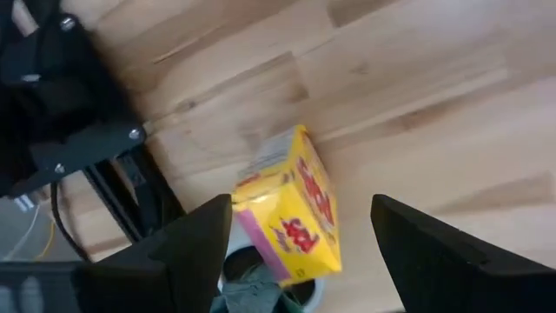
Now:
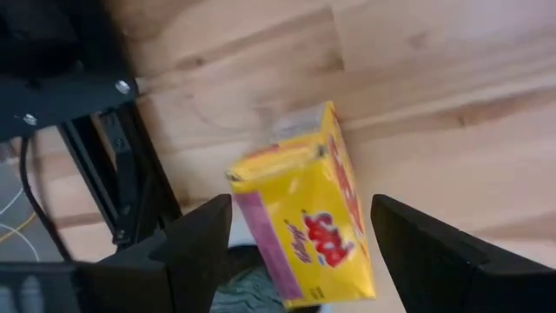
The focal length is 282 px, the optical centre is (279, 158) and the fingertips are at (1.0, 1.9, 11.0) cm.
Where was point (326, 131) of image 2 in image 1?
[295, 154]
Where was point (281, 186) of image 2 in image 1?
[264, 203]
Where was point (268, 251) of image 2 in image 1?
[262, 248]
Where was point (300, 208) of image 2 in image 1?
[278, 217]
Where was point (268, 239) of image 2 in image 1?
[261, 240]
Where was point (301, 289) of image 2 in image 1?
[289, 272]
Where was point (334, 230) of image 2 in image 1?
[303, 229]
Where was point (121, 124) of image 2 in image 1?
[135, 161]
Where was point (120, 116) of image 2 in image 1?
[133, 155]
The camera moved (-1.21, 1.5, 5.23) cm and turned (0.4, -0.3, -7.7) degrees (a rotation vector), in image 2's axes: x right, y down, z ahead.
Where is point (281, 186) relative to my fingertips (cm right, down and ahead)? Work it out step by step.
Match in image 1: (264, 203)
Lens distortion: small
With the camera's turn undone = (264, 203) rotated by (-0.4, 0.3, 7.7) degrees = (259, 203)
Shift in x = 259 − 281 = -22 px
Pixels from centre = 259 − 279 = -20 px
Depth = (focal length × move right − pixels from centre × move ahead) / shift = (282 × (-1.21) − (-20) × 5.23) / (-22) = (-341.22 − (-104.6)) / (-22) = -236.62 / (-22) = 10.8 cm
Right of the camera = (x − centre x) × depth / focal length = (281 − 279) × 10.8 / 282 = 0.1 cm
Down from the camera = (y − centre y) × depth / focal length = (186 − 158) × 10.8 / 282 = 1.1 cm
From the fingertips = (right, down, depth) − fingertips = (0.1, 1.1, 10.8) − (1.0, 1.9, 11.0) = (-0.9, -0.8, -0.2) cm
Between the fingers? yes
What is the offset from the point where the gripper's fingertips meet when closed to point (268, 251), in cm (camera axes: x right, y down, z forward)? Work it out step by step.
Match in image 1: (262, 248)
Lens distortion: small
With the camera's turn undone = (262, 248) rotated by (-0.4, 0.3, 7.7) degrees = (251, 247)
Shift in x = 251 − 268 = -17 px
Pixels from centre = 251 − 279 = -28 px
Depth = (focal length × move right − pixels from centre × move ahead) / shift = (282 × (-1.21) − (-28) × 5.23) / (-17) = (-341.22 − (-146.44)) / (-17) = -194.78 / (-17) = 11.5 cm
Right of the camera = (x − centre x) × depth / focal length = (268 − 279) × 11.5 / 282 = -0.4 cm
Down from the camera = (y − centre y) × depth / focal length = (251 − 158) × 11.5 / 282 = 3.8 cm
From the fingertips = (right, down, depth) − fingertips = (-0.4, 3.8, 11.5) − (1.0, 1.9, 11.0) = (-1.4, 1.9, 0.5) cm
Between the fingers? no
